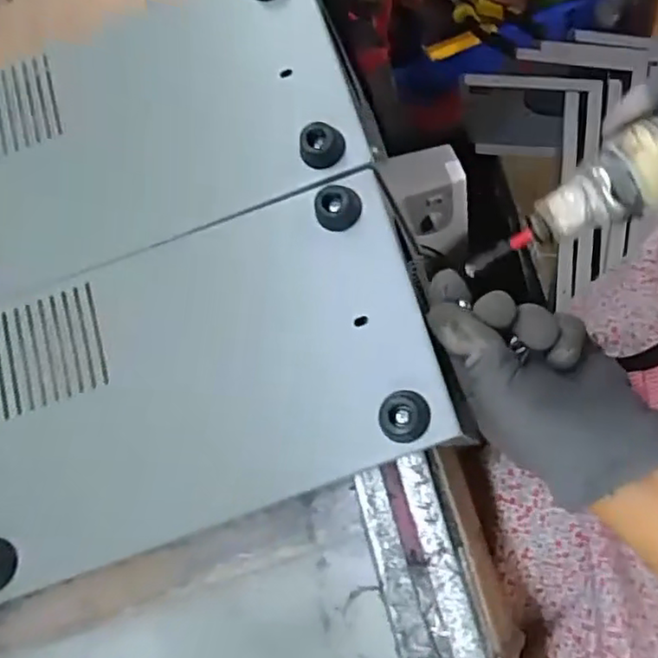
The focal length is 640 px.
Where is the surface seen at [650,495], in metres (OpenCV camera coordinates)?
(0.147, 0.077, 0.266)

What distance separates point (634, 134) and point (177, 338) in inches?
10.27

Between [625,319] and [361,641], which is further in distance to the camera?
[625,319]

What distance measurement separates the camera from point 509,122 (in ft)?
2.63

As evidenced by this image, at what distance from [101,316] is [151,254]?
4.3 cm

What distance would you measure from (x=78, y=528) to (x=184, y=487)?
5.5 centimetres

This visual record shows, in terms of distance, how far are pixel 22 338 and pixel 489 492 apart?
0.924 ft

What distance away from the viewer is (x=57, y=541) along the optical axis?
0.36m

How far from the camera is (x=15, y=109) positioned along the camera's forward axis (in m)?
0.43

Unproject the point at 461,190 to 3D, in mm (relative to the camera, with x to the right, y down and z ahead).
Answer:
(142, -146, 653)

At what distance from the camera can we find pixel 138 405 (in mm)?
369

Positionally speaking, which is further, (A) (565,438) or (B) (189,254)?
(B) (189,254)

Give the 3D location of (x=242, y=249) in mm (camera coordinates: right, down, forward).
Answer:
(-42, -43, 367)

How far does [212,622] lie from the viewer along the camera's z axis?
0.34m

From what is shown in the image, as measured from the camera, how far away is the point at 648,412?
0.28 m

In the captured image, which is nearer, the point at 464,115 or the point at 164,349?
the point at 164,349

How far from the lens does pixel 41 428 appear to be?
14.90 inches

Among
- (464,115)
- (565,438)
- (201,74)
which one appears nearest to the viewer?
(565,438)

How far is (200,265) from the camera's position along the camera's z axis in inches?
14.74

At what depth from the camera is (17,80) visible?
1.434ft

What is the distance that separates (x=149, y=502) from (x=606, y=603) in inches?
9.99

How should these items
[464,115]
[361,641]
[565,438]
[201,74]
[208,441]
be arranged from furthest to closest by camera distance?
[464,115]
[201,74]
[208,441]
[361,641]
[565,438]

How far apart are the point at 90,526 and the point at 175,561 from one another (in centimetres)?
4.4
